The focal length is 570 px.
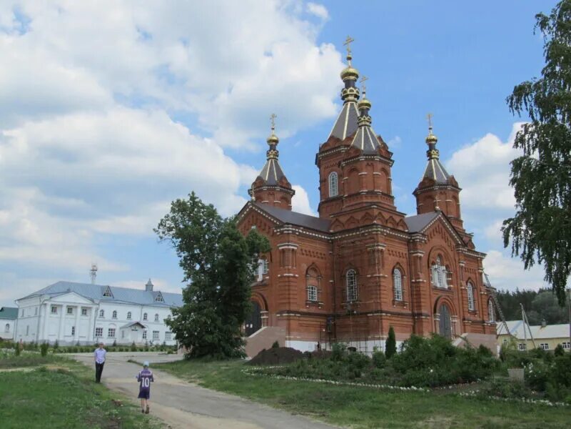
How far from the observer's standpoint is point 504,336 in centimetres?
6412

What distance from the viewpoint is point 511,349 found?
22828 mm

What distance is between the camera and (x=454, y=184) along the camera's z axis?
48.9m

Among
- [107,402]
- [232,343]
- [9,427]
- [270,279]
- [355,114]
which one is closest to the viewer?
[9,427]

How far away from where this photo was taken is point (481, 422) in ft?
40.7

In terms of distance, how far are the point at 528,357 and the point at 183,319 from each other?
16.1 m

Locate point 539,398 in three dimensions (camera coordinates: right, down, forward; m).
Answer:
(6.50, 4.70, 14.51)

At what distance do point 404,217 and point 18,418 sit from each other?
3151 cm

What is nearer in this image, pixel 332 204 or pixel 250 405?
pixel 250 405

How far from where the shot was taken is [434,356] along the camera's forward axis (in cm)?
1877

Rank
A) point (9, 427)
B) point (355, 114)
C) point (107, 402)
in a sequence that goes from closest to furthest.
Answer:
1. point (9, 427)
2. point (107, 402)
3. point (355, 114)

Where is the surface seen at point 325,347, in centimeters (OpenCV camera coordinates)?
(247, 830, 3534)

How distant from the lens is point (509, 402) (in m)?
14.3

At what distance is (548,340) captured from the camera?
6812cm

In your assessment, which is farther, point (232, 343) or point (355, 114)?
point (355, 114)

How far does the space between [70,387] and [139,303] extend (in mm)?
63326

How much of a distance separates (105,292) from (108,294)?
1.54 ft

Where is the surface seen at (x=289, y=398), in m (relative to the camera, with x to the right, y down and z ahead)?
(0.11, 5.25, 16.19)

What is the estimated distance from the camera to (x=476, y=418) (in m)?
12.9

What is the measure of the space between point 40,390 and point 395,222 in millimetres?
27301

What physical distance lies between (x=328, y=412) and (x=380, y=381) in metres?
4.38

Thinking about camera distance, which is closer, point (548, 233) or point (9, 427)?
point (9, 427)

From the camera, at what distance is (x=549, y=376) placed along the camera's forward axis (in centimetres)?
1524
